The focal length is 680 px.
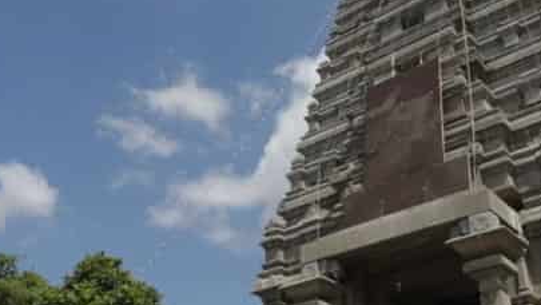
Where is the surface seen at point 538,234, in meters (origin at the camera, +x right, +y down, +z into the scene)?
(6.46, 1.98, 16.19)

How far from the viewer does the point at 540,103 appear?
1828 centimetres

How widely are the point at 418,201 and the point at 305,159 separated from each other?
6990mm

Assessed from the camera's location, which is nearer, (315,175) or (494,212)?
(494,212)

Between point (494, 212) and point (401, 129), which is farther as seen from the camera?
point (401, 129)

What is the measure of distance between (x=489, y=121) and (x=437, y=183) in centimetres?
286

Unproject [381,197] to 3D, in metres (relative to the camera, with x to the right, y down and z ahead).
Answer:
(2.91, 1.18, 17.77)

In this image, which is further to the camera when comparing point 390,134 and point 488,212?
point 390,134

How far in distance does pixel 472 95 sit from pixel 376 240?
5.84 meters

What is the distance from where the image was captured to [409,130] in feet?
61.0

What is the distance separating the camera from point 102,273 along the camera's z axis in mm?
27940

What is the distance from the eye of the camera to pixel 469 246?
560 inches

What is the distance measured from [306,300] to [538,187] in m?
6.39

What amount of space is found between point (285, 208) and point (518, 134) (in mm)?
7629

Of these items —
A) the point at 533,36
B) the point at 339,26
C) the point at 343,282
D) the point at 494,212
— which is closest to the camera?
the point at 494,212

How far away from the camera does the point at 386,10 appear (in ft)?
83.9

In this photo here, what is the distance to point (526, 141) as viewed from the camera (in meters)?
17.9

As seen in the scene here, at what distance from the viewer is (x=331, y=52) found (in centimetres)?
2626

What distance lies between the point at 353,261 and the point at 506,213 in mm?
3978

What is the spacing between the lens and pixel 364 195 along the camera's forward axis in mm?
18222

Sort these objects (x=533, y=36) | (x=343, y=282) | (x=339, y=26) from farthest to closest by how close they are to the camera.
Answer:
(x=339, y=26) → (x=533, y=36) → (x=343, y=282)

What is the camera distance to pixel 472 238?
1409 centimetres

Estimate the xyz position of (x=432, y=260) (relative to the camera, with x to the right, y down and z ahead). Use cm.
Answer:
(409, 272, 1704)
